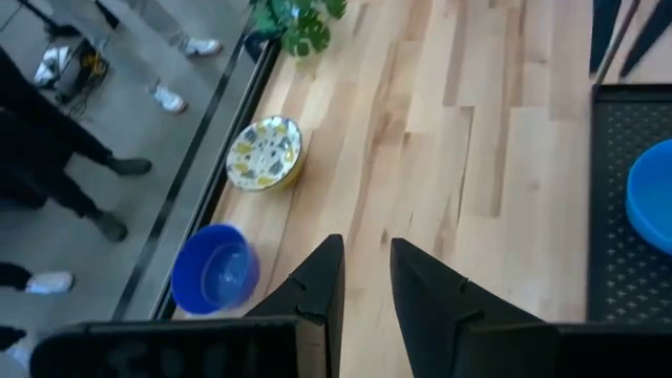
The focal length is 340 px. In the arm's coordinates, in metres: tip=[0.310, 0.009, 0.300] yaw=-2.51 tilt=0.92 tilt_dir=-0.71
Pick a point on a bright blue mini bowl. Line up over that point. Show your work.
Bright blue mini bowl: pixel (649, 177)
Going straight down, the gripper lands at: (431, 349)
Offset right in the picture ≈ 0.236 m
Offset up in the picture ≈ 0.145 m
Picture right, in the arm's axes = (cos(yaw), sin(yaw)) = (cos(-2.51), sin(-2.51)) = (-0.807, -0.590)
Picture up, in the arm's axes = (-sin(yaw), cos(yaw)) = (0.590, -0.807)
Move = offset right * picture right + offset up * picture up = 0.236 * (-0.807, -0.590) + 0.145 * (0.590, -0.807) = (-0.105, -0.256) m
Goal = tip + move = (0.310, 0.009) + (-0.105, -0.256) = (0.205, -0.247) m
Distance to move = sqrt((-0.105)^2 + (-0.256)^2) = 0.277 m
Lined up before moving (within 0.02 m)? 0.277 >= 0.02, so no
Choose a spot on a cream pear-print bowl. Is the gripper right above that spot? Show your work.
Cream pear-print bowl: pixel (265, 159)
Going straight down, the gripper lands at: (431, 349)
Offset right in the picture ≈ -0.213 m
Offset up in the picture ≈ 0.274 m
Picture right, in the arm's axes = (cos(yaw), sin(yaw)) = (cos(-2.51), sin(-2.51)) = (-0.807, -0.590)
Picture up, in the arm's axes = (-sin(yaw), cos(yaw)) = (0.590, -0.807)
Move = offset right * picture right + offset up * picture up = -0.213 * (-0.807, -0.590) + 0.274 * (0.590, -0.807) = (0.334, -0.095) m
Goal = tip + move = (0.310, 0.009) + (0.334, -0.095) = (0.644, -0.086) m
Distance to move = sqrt(0.334^2 + (-0.095)^2) = 0.347 m
Lined up (within 0.02 m)? 0.347 >= 0.02, so no
